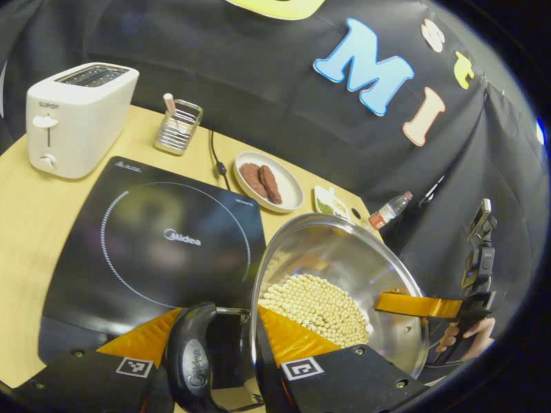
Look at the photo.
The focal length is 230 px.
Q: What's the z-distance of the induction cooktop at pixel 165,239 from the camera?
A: That's 261 mm.
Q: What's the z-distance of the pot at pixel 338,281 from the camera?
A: That's 289 mm.
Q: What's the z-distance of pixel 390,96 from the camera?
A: That's 704 mm.
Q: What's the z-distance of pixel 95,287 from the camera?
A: That's 161 mm.
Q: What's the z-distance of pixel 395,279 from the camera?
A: That's 281 mm.
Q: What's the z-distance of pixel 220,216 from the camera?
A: That's 350 mm.
